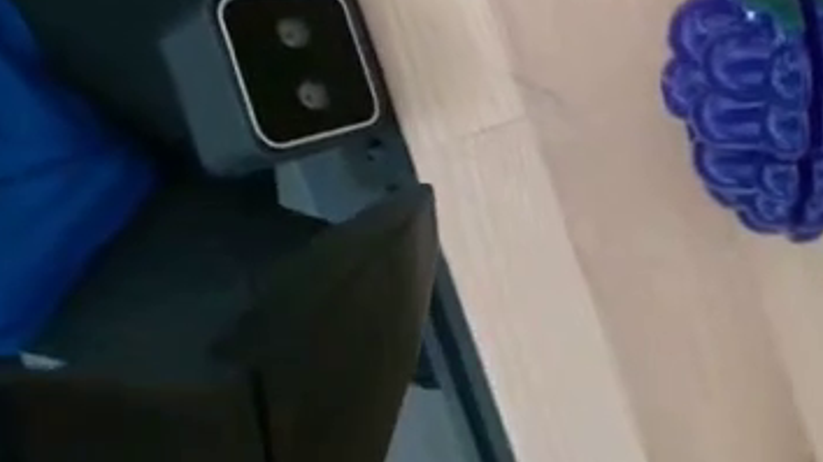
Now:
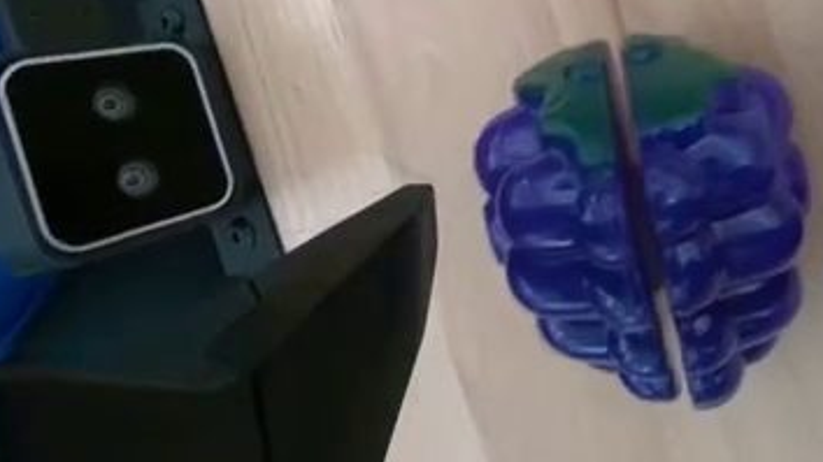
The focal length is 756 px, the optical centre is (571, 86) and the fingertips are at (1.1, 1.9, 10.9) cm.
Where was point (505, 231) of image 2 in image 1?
[705, 81]
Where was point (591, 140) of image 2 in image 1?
[782, 15]
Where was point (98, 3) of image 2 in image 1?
out of view
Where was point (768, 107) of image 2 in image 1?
out of view
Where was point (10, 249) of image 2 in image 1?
[220, 149]
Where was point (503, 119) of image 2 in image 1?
[695, 4]
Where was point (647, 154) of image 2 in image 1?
out of view
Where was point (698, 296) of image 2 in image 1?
out of view
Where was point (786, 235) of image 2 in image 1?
out of view
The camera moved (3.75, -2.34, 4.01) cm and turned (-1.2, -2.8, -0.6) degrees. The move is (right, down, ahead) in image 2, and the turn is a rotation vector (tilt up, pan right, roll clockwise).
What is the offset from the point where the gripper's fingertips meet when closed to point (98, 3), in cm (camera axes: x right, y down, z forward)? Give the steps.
Match in image 1: out of view, so can't triangulate
Depth ≈ 18.4 cm
Right of the camera = (x - centre x) · depth / focal length = (98 - 571) · 18.4 / 756 = -11.5 cm
Down from the camera = (y - centre y) · depth / focal length = (3 - 86) · 18.4 / 756 = -2.0 cm
Offset = (right, down, depth) - fingertips = (-11.5, -2.0, 18.4) - (1.1, 1.9, 10.9) = (-12.6, -3.9, 7.5) cm
Between the fingers? no
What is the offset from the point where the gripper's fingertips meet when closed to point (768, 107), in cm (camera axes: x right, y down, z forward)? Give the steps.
Match in image 1: out of view, so can't triangulate
Depth ≈ 10.2 cm
Right of the camera = (x - centre x) · depth / focal length = (768 - 571) · 10.2 / 756 = 2.7 cm
Down from the camera = (y - centre y) · depth / focal length = (107 - 86) · 10.2 / 756 = 0.3 cm
Offset = (right, down, depth) - fingertips = (2.7, 0.3, 10.2) - (1.1, 1.9, 10.9) = (1.6, -1.6, -0.7) cm
Between the fingers? maybe
